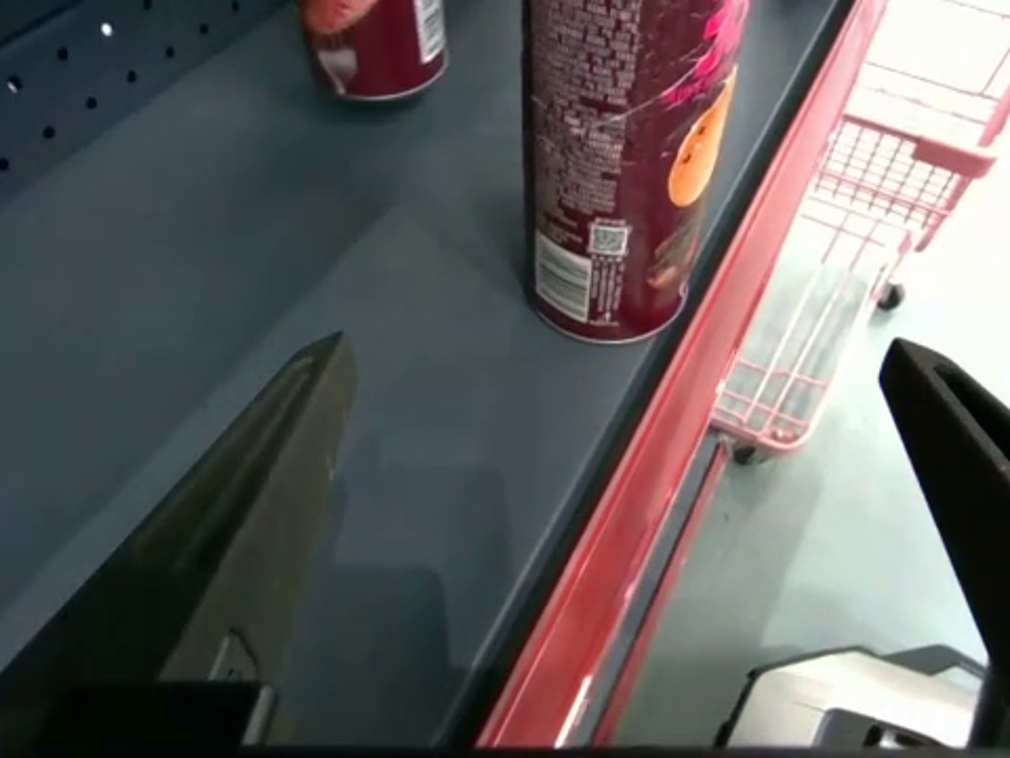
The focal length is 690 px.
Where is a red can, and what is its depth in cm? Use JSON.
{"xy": [373, 38], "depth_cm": 29.0}
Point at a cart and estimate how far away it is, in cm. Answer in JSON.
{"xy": [905, 158], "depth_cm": 70.9}
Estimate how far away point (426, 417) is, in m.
0.244
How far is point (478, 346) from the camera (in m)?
0.261
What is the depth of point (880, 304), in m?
1.485
